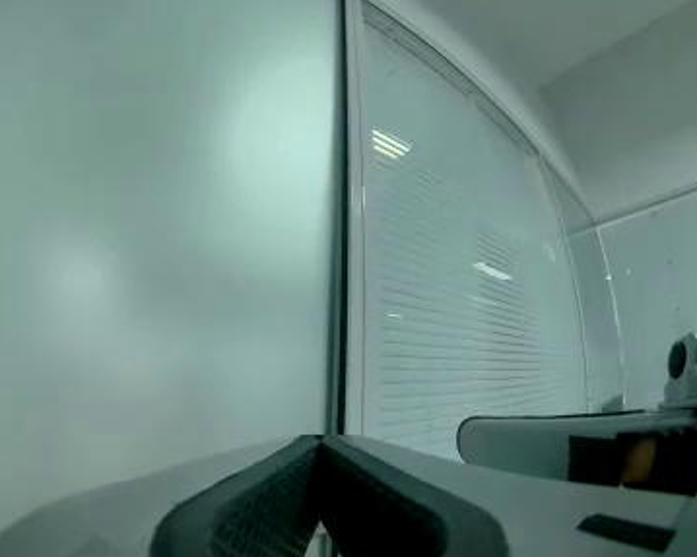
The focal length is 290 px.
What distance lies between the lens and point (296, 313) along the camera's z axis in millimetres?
410

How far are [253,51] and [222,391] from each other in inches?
24.43

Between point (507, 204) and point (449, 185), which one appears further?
point (507, 204)

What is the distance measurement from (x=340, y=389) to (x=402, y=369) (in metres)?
0.13

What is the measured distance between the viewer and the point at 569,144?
2258 millimetres

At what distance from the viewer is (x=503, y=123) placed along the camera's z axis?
1.22m

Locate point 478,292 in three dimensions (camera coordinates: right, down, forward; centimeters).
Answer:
(31.6, 3.1, 69.4)

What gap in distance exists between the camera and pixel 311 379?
0.40 metres

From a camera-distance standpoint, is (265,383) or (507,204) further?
(507,204)

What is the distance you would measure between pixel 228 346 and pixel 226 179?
24.0cm

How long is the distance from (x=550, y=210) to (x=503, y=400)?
3.425ft

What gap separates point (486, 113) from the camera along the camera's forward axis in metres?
1.12

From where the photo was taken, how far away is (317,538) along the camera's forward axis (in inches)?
12.84

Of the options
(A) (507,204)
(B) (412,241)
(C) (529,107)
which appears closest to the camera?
(B) (412,241)

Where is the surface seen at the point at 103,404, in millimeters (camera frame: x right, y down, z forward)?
(-263, 137, 238)

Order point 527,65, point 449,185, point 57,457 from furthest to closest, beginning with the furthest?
point 527,65 → point 449,185 → point 57,457

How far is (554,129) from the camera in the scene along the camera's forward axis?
2.06 metres

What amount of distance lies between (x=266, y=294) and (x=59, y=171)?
1.065 feet

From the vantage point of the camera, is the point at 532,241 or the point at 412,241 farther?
the point at 532,241

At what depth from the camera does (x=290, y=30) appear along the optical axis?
57.0 centimetres

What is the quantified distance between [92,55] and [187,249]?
0.38 metres

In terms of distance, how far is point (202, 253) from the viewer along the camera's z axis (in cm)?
35.1

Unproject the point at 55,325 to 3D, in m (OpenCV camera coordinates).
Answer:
(-0.318, 0.048, 0.227)
